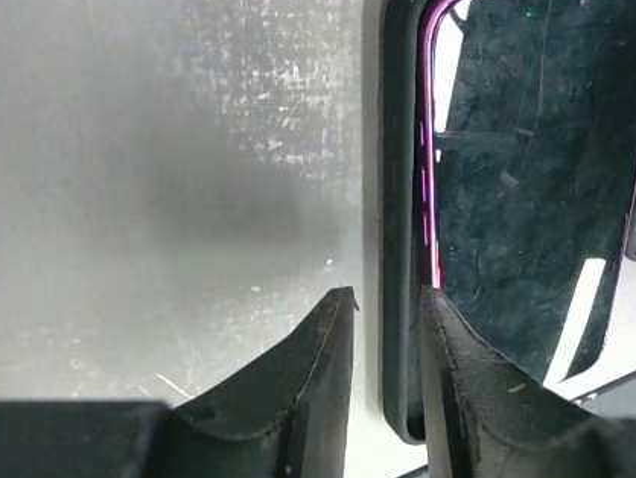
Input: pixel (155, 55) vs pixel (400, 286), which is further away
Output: pixel (400, 286)
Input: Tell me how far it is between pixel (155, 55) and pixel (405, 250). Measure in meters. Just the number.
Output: 0.079
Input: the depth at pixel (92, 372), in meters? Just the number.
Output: 0.146
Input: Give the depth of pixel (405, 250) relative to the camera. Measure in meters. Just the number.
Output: 0.161
